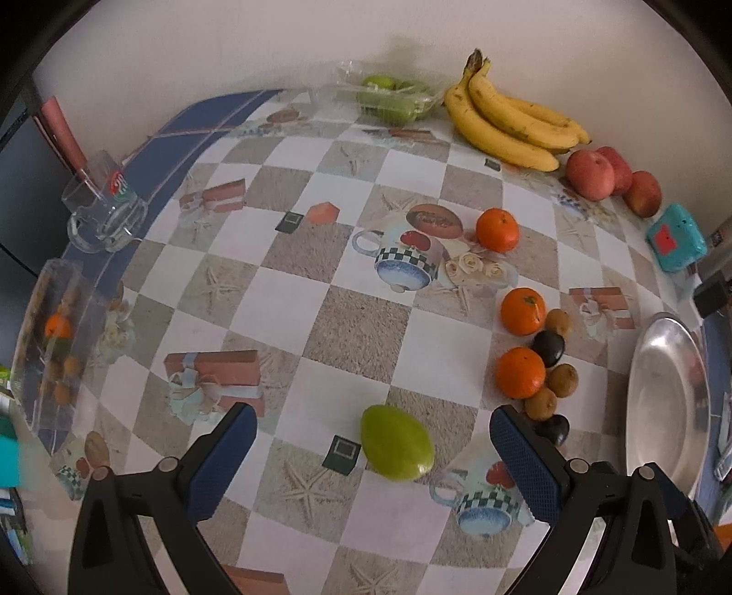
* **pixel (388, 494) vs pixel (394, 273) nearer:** Pixel (388, 494).
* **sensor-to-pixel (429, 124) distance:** 12.1 inches.
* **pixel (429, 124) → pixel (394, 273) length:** 10.0 inches.
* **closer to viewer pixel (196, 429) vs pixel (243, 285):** Pixel (196, 429).
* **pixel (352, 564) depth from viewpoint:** 5.5 inches.
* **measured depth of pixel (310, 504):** 6.2 inches.
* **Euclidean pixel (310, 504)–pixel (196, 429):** 4.0 inches.
